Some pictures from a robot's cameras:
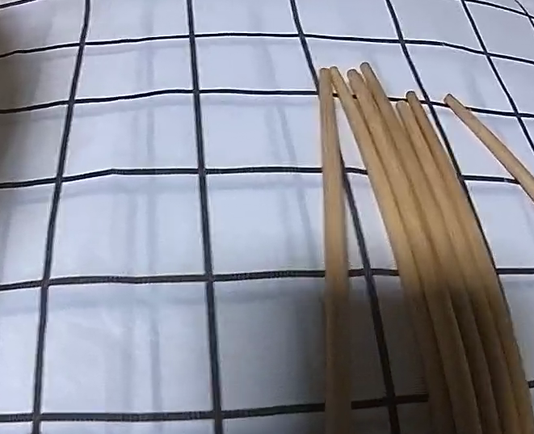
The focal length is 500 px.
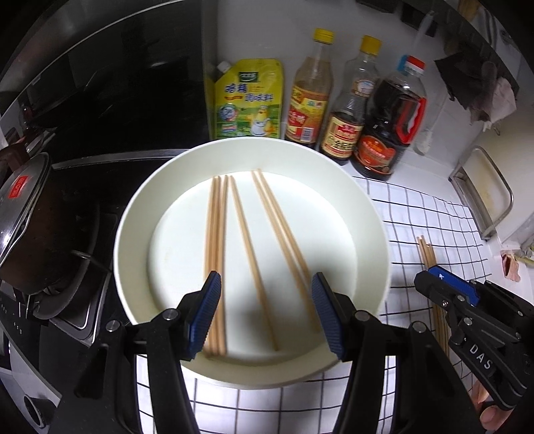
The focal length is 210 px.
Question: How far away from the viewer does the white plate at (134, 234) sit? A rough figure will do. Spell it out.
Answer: One hundred ninety-five millimetres

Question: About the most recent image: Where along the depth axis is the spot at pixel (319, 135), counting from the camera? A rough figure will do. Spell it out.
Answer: Three hundred forty-nine millimetres

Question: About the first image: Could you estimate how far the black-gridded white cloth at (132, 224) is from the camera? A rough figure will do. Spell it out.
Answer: One hundred forty-four millimetres

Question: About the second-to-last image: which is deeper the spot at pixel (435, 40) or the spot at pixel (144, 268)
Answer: The spot at pixel (435, 40)

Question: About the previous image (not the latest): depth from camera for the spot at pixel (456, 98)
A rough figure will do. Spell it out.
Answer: Two hundred millimetres

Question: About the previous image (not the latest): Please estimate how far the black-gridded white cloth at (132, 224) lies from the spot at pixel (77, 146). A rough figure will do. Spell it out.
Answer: Forty millimetres

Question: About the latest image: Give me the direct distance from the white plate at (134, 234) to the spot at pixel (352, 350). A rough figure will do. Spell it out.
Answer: Two hundred twenty-seven millimetres

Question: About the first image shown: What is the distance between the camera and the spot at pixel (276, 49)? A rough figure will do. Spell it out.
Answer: Two hundred millimetres

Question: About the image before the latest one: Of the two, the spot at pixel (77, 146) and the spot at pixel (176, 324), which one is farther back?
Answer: The spot at pixel (77, 146)

